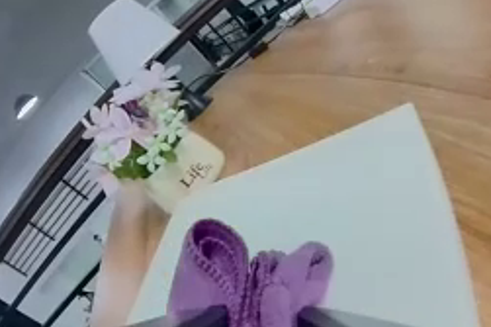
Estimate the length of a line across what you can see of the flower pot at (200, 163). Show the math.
Real span ≈ 12.2 cm
Edges: (157, 205), (212, 143)
Span in the image = √((212 - 157)² + (205 - 143)²) = 83 px
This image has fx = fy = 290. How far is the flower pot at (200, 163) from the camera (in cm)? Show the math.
Distance = focal length × real span / span in the image = 290 × 12.2 / 83 = 42.6 cm
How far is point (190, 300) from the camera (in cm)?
12.1
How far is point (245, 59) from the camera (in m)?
0.897
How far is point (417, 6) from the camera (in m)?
0.391
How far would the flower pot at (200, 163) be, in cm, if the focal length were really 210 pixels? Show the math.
Distance = focal length × real span / span in the image = 210 × 12.2 / 83 = 30.9 cm
